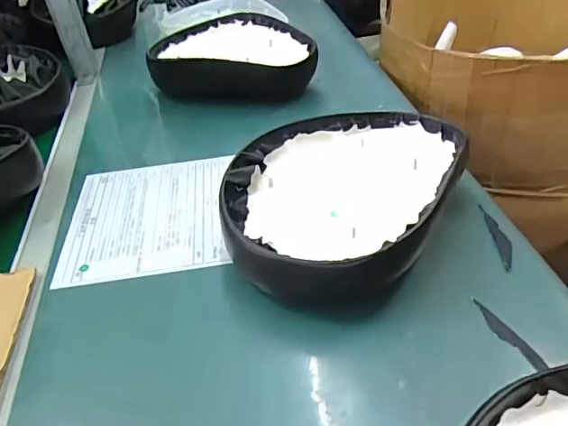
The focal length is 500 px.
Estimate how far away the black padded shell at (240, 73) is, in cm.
85.2
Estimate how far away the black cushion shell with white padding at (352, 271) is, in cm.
53.8
